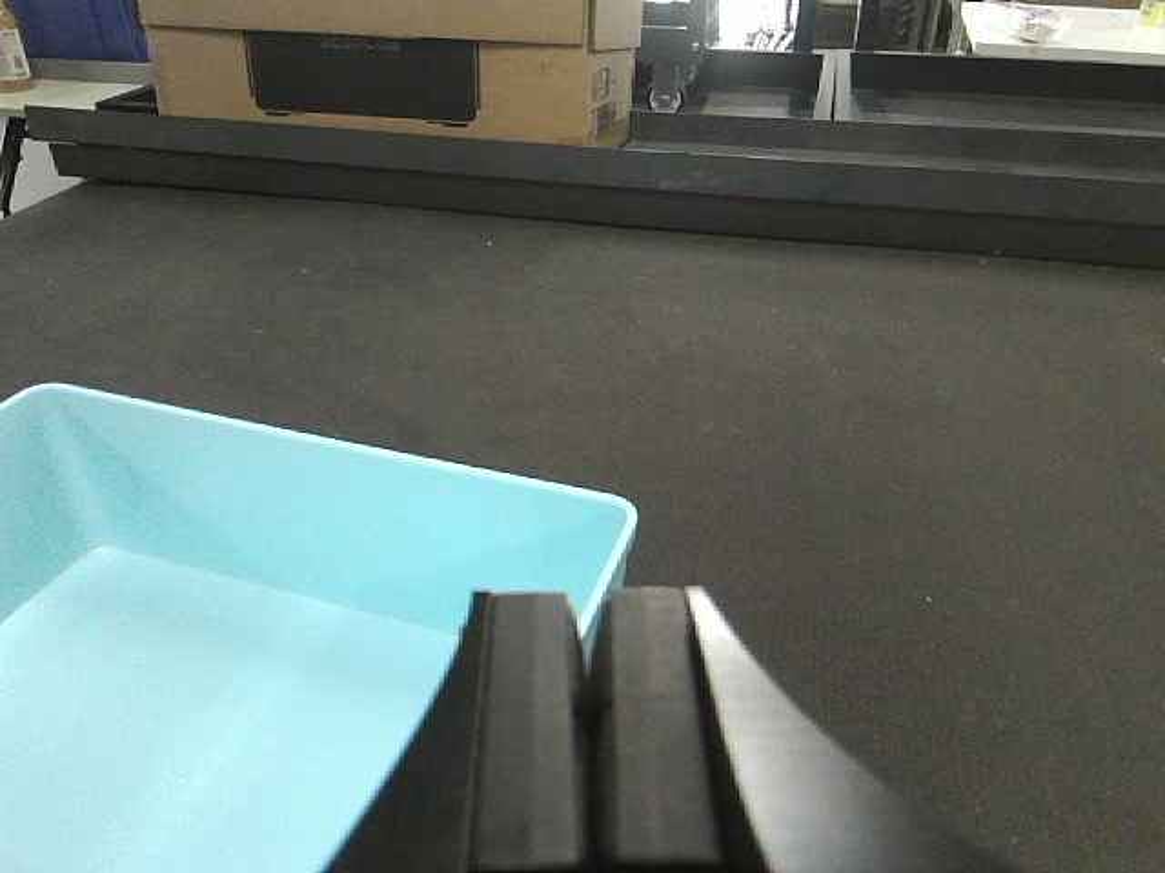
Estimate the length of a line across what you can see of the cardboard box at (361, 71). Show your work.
Real size ≈ 54.0 cm
Opposite edges: (153, 71), (632, 71)
Apparent size = 632 - 153 = 479 px
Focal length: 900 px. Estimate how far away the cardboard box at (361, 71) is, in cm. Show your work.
Depth = focal length * real size / apparent size = 900 * 54.0 / 479 = 101.5 cm
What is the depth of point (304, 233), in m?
0.930
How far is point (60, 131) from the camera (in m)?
1.050
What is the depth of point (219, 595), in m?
0.481
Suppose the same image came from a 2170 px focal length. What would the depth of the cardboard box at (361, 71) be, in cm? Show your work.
Depth = focal length * real size / apparent size = 2170 * 54.0 / 479 = 244.6 cm
